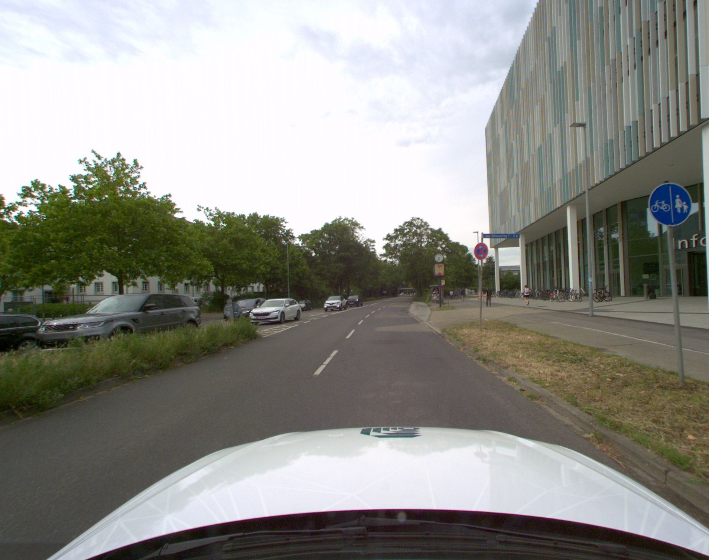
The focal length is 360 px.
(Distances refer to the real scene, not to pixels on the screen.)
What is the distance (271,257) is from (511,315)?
1213 inches

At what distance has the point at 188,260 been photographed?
29501 millimetres

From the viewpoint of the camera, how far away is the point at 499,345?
30.2 feet

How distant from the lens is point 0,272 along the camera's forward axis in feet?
105

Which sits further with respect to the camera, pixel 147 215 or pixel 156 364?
pixel 147 215

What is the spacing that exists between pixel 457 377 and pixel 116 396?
5.79 m

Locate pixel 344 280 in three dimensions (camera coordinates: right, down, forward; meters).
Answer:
(-1.62, 0.24, 70.85)

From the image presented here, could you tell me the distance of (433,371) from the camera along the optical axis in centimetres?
707

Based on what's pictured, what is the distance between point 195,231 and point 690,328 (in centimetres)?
4000

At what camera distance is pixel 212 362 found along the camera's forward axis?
9274 mm

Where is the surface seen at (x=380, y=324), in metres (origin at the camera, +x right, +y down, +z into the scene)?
(1.49, 2.40, 19.55)

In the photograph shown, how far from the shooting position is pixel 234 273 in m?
40.1

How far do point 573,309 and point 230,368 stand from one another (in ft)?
64.7

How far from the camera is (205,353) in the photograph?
9.93 meters

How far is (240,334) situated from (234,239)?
30.5m

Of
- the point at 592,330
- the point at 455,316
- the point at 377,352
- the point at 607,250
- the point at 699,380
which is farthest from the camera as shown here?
the point at 607,250

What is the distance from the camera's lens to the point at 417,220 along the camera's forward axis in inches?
2669

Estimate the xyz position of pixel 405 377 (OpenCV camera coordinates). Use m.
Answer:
(0.98, 1.80, 6.65)

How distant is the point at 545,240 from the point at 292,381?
48952mm

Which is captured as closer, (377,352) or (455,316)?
(377,352)

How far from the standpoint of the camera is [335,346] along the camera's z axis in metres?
11.4

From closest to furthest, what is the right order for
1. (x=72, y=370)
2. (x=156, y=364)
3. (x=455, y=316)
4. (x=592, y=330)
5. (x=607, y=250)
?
1. (x=72, y=370)
2. (x=156, y=364)
3. (x=592, y=330)
4. (x=455, y=316)
5. (x=607, y=250)

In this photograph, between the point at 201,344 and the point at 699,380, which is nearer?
the point at 699,380
